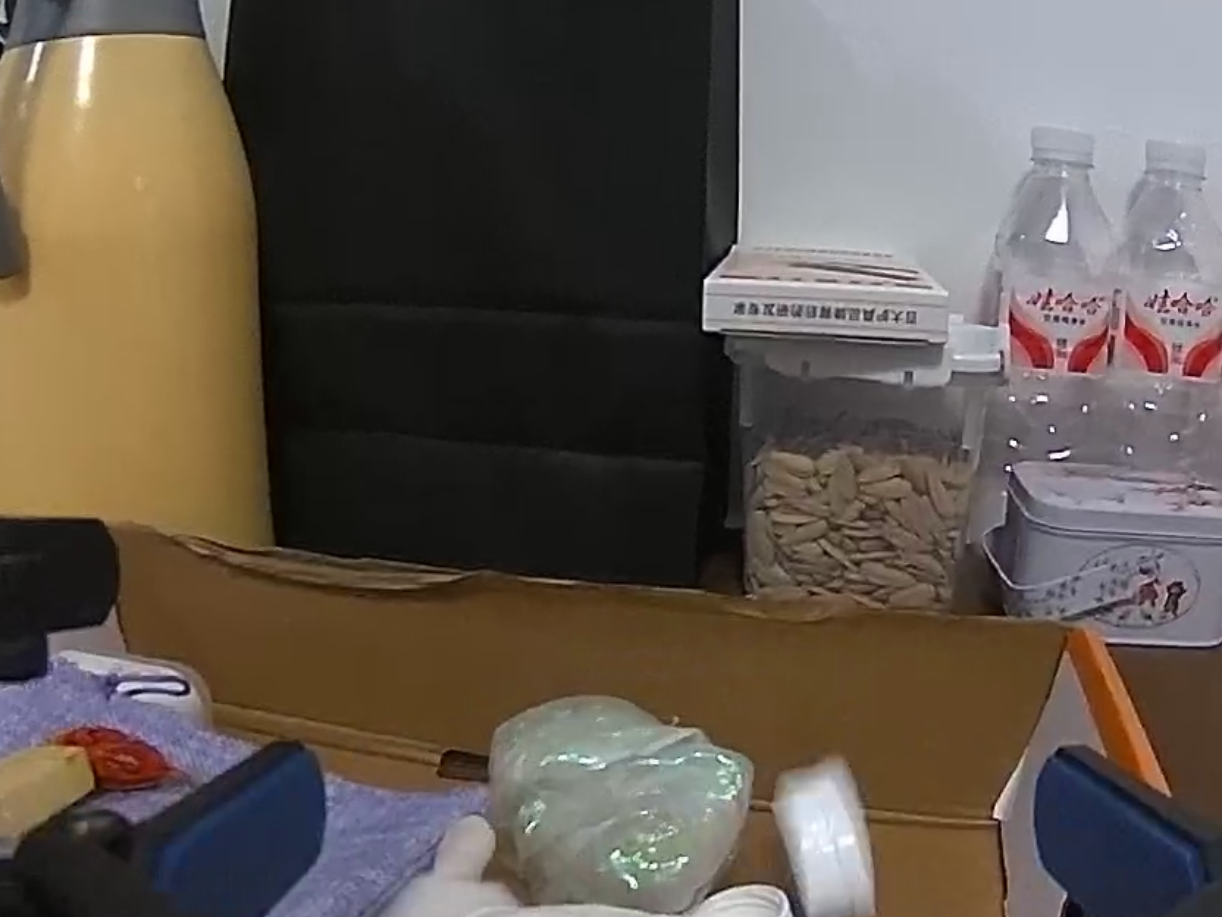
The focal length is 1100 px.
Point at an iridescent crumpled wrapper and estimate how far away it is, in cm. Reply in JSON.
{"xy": [616, 801], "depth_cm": 23.8}
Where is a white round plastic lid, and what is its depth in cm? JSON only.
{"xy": [824, 841], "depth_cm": 26.2}
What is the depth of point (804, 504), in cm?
46.9
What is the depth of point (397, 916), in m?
0.192
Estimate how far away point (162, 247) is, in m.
0.378
